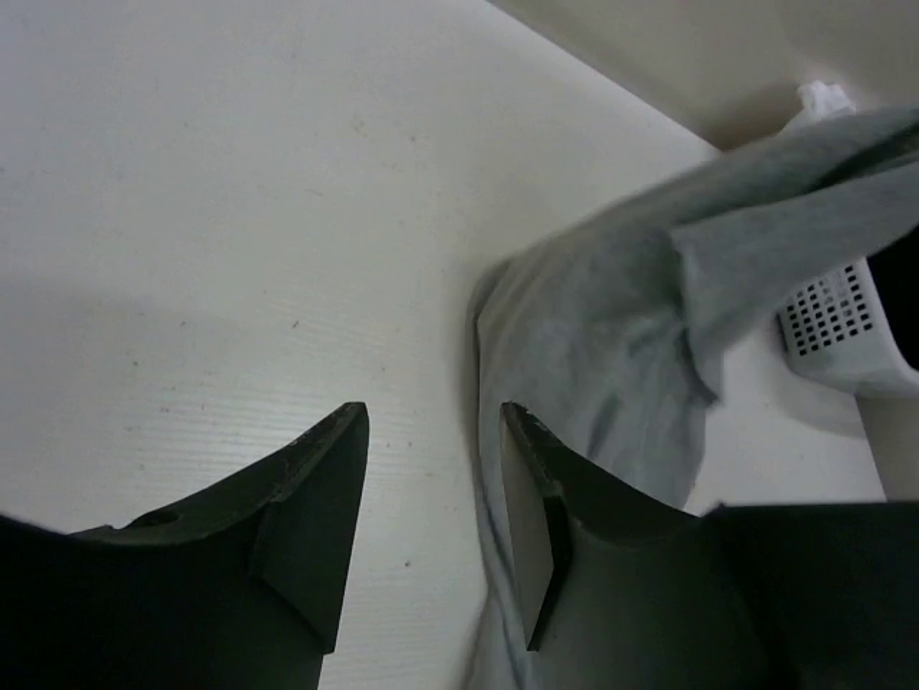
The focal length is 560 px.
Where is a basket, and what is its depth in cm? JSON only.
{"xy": [840, 344], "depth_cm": 55.4}
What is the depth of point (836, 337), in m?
0.558
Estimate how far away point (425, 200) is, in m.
0.380
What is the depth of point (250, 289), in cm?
28.8
